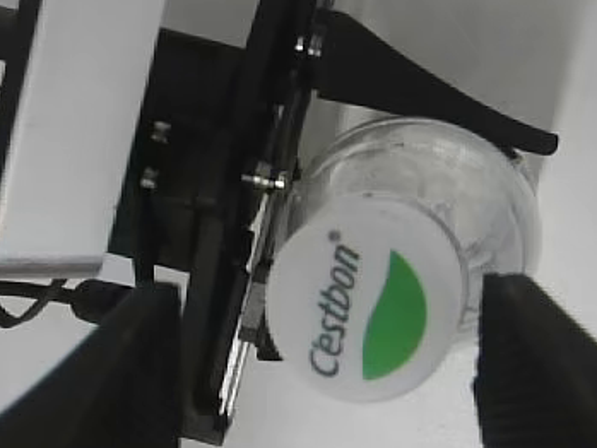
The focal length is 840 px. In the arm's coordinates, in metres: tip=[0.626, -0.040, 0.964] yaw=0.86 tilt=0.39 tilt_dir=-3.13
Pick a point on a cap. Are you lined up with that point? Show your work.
Cap: at (365, 306)
Where the gripper would land: (342, 326)
Error right in the image ~ 0.004 m
Error up in the image ~ 0.003 m
Image right, in the arm's axes = (cos(yaw), sin(yaw)) = (cos(0.86), sin(0.86)) = (0.652, 0.758)
Image up, in the arm's axes = (-sin(yaw), cos(yaw)) = (-0.758, 0.652)
Move = error right * image right + error up * image up = 0.004 * (0.652, 0.758) + 0.003 * (-0.758, 0.652) = (0.000, 0.005) m
New position = tip + move = (0.626, -0.040) + (0.000, 0.005) = (0.626, -0.035) m
Length of the move = sqrt(0.000**2 + 0.005**2) = 0.005 m
Lined up (within 0.02 m)? 0.005 < 0.02, so yes
